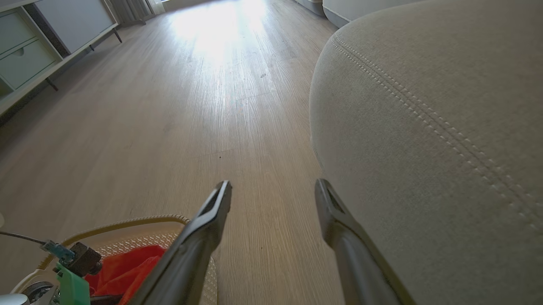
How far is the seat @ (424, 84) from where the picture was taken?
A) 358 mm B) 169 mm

B)

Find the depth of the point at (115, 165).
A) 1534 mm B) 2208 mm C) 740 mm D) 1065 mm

C)

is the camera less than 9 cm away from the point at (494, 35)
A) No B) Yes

A)

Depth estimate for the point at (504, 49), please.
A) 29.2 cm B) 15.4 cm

B)

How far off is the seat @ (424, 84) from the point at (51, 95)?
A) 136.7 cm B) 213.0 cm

B)

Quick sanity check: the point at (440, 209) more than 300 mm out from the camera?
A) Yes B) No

B)

